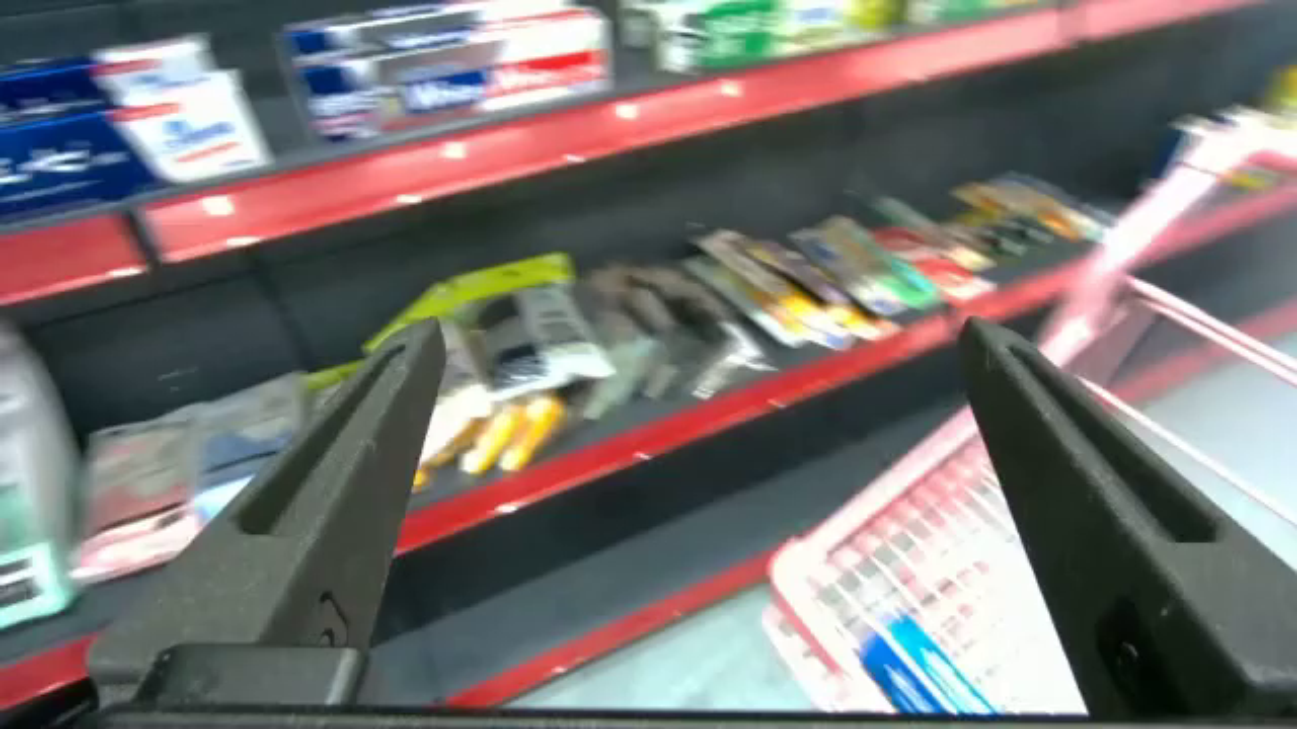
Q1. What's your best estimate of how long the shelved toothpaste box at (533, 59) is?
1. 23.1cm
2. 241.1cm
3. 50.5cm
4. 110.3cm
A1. 1

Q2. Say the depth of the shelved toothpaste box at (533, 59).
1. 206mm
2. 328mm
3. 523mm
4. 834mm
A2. 3

